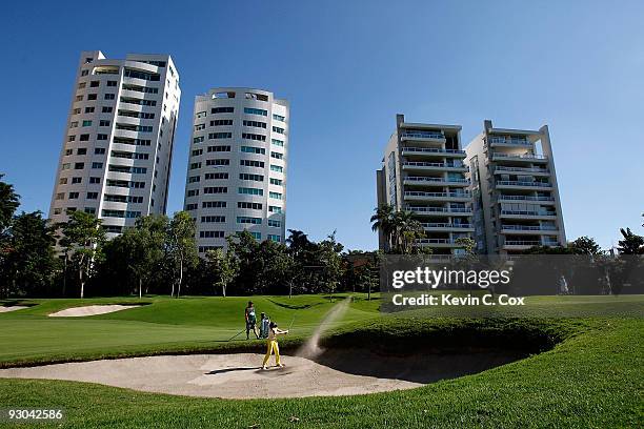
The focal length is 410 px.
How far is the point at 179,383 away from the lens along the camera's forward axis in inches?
531

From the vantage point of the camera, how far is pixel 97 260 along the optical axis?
68562 mm

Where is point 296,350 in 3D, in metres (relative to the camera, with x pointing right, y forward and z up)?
(-1.11, 17.45, -5.87)

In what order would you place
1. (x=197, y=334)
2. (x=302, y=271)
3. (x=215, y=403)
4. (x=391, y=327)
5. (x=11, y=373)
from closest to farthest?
(x=215, y=403), (x=11, y=373), (x=391, y=327), (x=197, y=334), (x=302, y=271)

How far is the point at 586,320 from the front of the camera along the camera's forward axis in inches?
578

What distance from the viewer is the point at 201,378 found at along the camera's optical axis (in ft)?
46.3

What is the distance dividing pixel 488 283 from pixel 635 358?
90.8ft

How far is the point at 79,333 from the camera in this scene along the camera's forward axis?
2309cm

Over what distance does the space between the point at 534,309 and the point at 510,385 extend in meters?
11.8

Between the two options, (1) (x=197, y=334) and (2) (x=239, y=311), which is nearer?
(1) (x=197, y=334)

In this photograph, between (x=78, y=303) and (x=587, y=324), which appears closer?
(x=587, y=324)

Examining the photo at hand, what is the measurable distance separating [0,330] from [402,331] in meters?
24.6

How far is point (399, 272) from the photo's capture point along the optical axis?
168ft

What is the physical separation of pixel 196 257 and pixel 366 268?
98.4 feet

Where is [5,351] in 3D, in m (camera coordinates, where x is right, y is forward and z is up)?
(-12.95, 16.59, -5.62)

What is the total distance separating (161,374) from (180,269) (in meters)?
58.7

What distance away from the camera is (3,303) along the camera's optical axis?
1838 inches

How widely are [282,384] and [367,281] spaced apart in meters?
54.2

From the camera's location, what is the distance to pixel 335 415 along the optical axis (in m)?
7.12

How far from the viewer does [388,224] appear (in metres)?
68.0

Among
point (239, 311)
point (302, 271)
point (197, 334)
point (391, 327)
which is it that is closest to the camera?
point (391, 327)

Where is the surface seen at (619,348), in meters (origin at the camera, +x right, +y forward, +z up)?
(7.43, 10.12, -3.35)

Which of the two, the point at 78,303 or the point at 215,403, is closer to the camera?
the point at 215,403
